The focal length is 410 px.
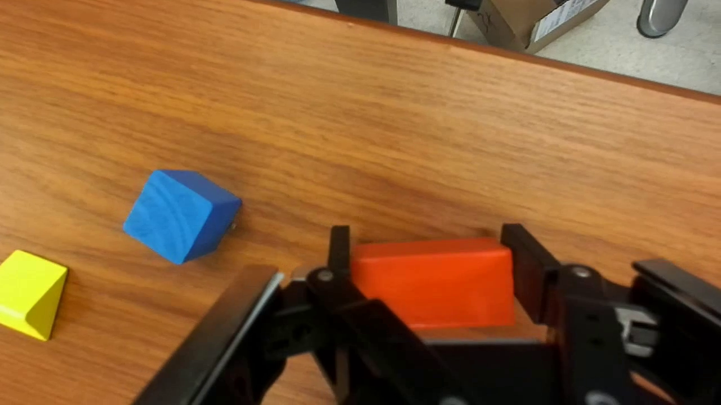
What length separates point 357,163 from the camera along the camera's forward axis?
19.8cm

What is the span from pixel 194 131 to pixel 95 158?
54 millimetres

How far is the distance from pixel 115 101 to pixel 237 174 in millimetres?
74

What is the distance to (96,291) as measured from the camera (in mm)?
213

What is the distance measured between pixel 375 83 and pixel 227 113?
74 millimetres

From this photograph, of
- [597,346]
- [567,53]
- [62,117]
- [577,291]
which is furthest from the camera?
[567,53]

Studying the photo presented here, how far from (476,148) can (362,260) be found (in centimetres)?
8.0

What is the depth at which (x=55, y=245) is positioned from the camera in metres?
0.214

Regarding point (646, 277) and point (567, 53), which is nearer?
point (646, 277)

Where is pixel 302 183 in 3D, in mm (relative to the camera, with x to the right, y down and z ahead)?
(-29, -10, 200)

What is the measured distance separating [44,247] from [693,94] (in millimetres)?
320

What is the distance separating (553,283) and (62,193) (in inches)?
9.11

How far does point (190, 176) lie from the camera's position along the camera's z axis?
191 mm

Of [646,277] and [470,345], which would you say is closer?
[470,345]

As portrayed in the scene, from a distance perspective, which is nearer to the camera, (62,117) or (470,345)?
(470,345)

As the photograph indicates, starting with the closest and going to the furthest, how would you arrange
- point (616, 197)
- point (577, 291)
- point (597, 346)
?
point (597, 346)
point (577, 291)
point (616, 197)

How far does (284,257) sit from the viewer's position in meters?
0.202

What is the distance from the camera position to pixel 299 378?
0.204 metres

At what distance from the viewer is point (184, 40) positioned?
0.670 ft

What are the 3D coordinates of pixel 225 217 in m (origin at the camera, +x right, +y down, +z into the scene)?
(-0.064, 0.006, 0.193)

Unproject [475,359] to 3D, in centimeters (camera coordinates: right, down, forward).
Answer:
(2.5, 3.4, 9.1)

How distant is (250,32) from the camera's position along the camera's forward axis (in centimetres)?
20.1

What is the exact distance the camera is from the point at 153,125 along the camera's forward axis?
0.207 meters
